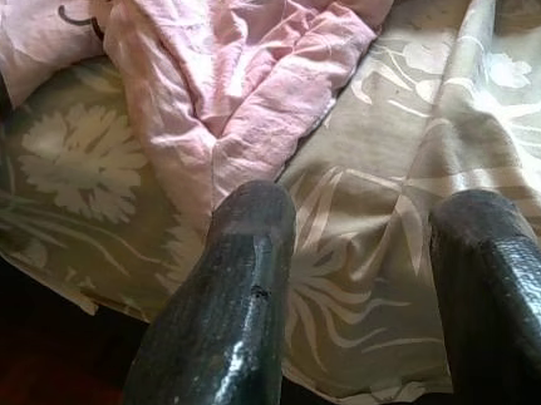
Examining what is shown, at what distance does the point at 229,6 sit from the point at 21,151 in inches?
7.59

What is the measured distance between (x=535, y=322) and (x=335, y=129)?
302 mm

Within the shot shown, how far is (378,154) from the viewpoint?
0.335 m

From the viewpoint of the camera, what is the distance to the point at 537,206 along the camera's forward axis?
0.979 ft

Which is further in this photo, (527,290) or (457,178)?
(457,178)

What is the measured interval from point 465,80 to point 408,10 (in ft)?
0.403

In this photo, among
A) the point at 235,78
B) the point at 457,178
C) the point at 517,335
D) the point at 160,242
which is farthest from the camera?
the point at 160,242

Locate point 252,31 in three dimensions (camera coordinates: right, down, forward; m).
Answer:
(-0.012, -0.126, 0.373)

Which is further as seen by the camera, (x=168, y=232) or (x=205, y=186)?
(x=168, y=232)

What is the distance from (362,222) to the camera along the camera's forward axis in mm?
323

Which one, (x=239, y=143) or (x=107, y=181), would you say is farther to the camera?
(x=107, y=181)

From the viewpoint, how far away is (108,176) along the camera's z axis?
1.249 feet

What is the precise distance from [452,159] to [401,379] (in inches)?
7.23

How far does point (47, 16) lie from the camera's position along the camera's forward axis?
1.274ft

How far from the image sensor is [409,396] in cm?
40.0

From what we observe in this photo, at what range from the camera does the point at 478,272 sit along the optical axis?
6.9cm

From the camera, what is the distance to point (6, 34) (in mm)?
384

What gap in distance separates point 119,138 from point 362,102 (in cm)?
17.8

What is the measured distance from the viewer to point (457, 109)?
1.067 ft

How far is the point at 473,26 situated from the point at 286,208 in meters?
0.350

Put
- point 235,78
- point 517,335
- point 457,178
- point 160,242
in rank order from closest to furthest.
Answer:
1. point 517,335
2. point 457,178
3. point 235,78
4. point 160,242

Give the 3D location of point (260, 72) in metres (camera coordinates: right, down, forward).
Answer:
(-0.006, -0.092, 0.358)

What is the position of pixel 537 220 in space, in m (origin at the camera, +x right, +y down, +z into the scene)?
(0.165, 0.011, 0.296)
